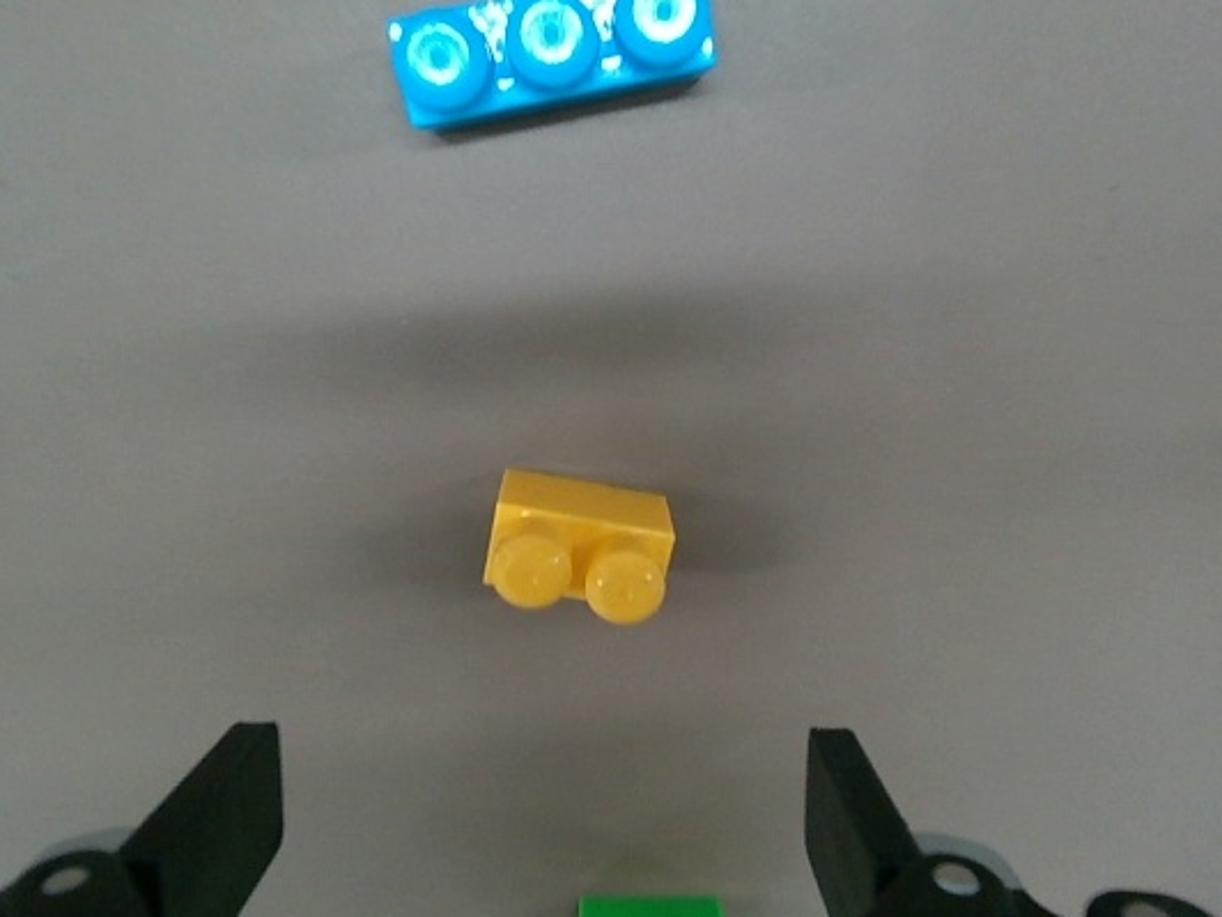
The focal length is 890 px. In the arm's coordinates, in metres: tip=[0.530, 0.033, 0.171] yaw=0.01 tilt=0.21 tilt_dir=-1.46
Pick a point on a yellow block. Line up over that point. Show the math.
Yellow block: pixel (568, 538)
Going straight down, the gripper lands at: (565, 438)
Gap right in the image ≈ 0.001 m
Gap up in the image ≈ -0.023 m
Image right, in the arm's axes = (cos(yaw), sin(yaw)) = (cos(0.01), sin(0.01)) = (1.000, 0.010)
Image up, in the arm's axes = (-sin(yaw), cos(yaw)) = (-0.010, 1.000)
Move = gap right × image right + gap up × image up = 0.001 × (1.000, 0.010) + (-0.023) × (-0.010, 1.000) = (0.001, -0.023) m
Goal = tip + move = (0.530, 0.033) + (0.001, -0.023) = (0.531, 0.010) m
Distance to move = √(0.001² + (-0.023)²) = 0.023 m
Lined up before the move (within 0.02 m)? 0.023 ≥ 0.02, so no
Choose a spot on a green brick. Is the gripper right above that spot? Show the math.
Green brick: pixel (639, 915)
Going straight down, the gripper lands at: (565, 438)
Gap right in the image ≈ 0.026 m
Gap up in the image ≈ -0.215 m
Image right, in the arm's axes = (cos(yaw), sin(yaw)) = (cos(0.01), sin(0.01)) = (1.000, 0.010)
Image up, in the arm's axes = (-sin(yaw), cos(yaw)) = (-0.010, 1.000)
Move = gap right × image right + gap up × image up = 0.026 × (1.000, 0.010) + (-0.215) × (-0.010, 1.000) = (0.028, -0.215) m
Goal = tip + move = (0.530, 0.033) + (0.028, -0.215) = (0.558, -0.182) m
Distance to move = √(0.028² + (-0.215)²) = 0.217 m
Lined up (within 0.02 m)? 0.217 ≥ 0.02, so no
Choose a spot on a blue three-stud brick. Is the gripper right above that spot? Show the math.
Blue three-stud brick: pixel (554, 44)
Going straight down, the gripper lands at: (565, 438)
Gap right in the image ≈ 0.002 m
Gap up in the image ≈ 0.133 m
Image right, in the arm's axes = (cos(yaw), sin(yaw)) = (cos(0.01), sin(0.01)) = (1.000, 0.010)
Image up, in the arm's axes = (-sin(yaw), cos(yaw)) = (-0.010, 1.000)
Move = gap right × image right + gap up × image up = 0.002 × (1.000, 0.010) + 0.133 × (-0.010, 1.000) = (0.001, 0.133) m
Goal = tip + move = (0.530, 0.033) + (0.001, 0.133) = (0.531, 0.166) m
Distance to move = √(0.001² + 0.133²) = 0.133 m
Lined up (within 0.02 m)? 0.133 ≥ 0.02, so no
